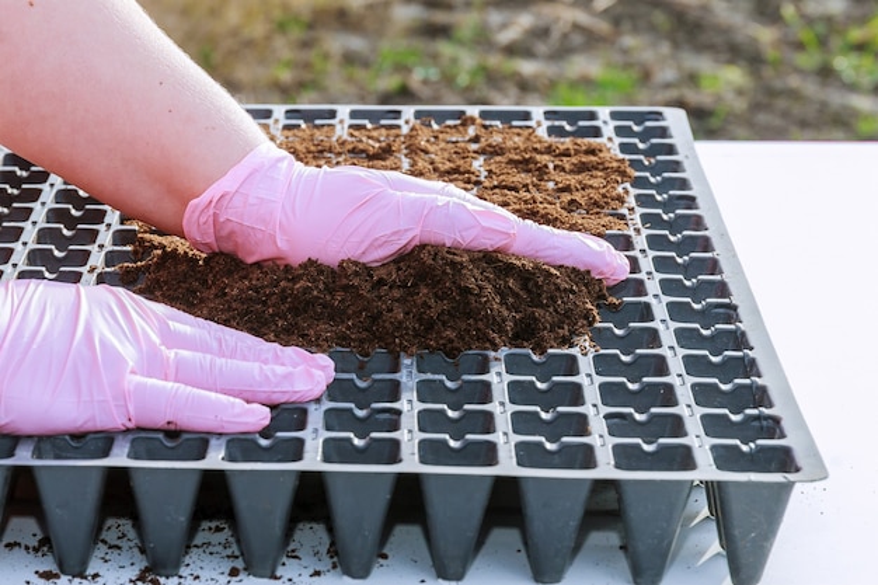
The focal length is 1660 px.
### distance camera the empty tray cell @ <755, 458>
Use centimetres.
74.3 centimeters

### Is the point at <530, 362> less than 40 centimeters from the camera?
No

### Where along the depth axis is the point at <815, 184>, counting from the camera in centimetres?
104.3 centimeters

